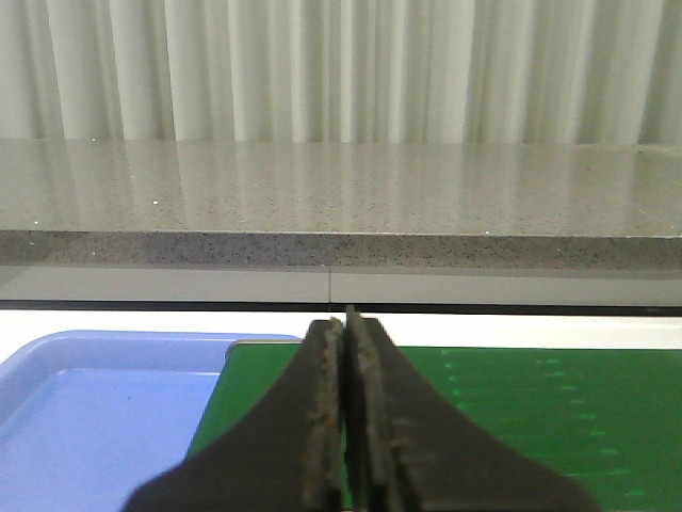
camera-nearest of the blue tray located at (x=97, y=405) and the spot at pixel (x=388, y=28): The blue tray located at (x=97, y=405).
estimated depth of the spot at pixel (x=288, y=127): 1.128m.
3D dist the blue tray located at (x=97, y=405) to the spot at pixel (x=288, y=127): 0.791m.
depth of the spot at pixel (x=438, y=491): 0.058m.
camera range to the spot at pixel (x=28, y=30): 1.079m.
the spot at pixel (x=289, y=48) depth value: 1.063m.
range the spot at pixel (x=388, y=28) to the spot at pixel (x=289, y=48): 0.203m.
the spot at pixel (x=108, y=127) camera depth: 1.165m.
